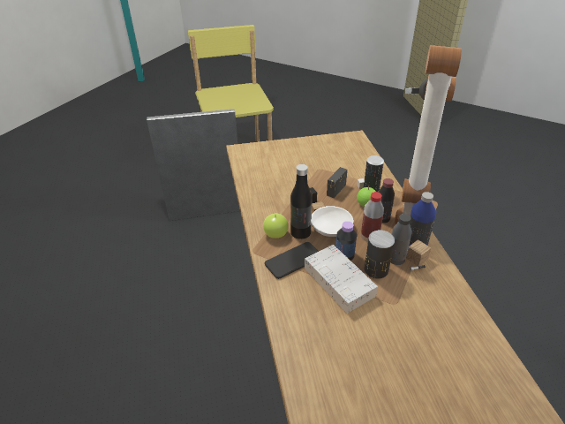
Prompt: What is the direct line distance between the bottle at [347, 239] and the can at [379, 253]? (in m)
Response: My estimate is 0.1 m.

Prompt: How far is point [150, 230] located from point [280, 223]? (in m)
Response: About 1.6 m apart.

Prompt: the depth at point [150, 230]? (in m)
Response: The camera is 2.7 m from point [150, 230].

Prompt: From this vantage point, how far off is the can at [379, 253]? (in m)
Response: Somewhere near 1.1 m.

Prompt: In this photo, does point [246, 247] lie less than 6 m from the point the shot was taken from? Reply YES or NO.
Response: YES

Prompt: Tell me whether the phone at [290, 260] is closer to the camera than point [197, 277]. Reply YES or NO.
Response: YES

